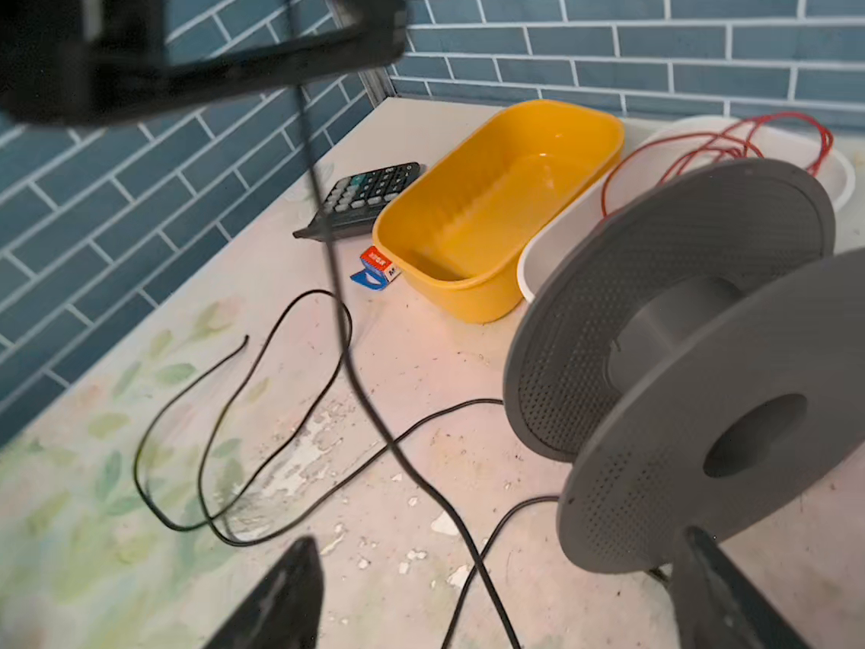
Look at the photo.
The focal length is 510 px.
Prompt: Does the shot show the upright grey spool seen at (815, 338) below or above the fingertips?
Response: The upright grey spool seen at (815, 338) appears above the fingertips in the shot.

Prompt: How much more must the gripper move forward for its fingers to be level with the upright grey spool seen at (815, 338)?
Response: The gripper's remaining advance to be level with the upright grey spool seen at (815, 338) is 9.8 cm.

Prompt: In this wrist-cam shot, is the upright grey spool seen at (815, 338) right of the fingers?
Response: yep

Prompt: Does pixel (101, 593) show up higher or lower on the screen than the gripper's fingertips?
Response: Pixel (101, 593) is lower in the photo.

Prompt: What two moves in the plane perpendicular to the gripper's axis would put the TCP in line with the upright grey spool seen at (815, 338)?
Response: To line the gripper up with the upright grey spool seen at (815, 338) in its own frame, it should move 12.4 cm to the right and 2.3 cm down.

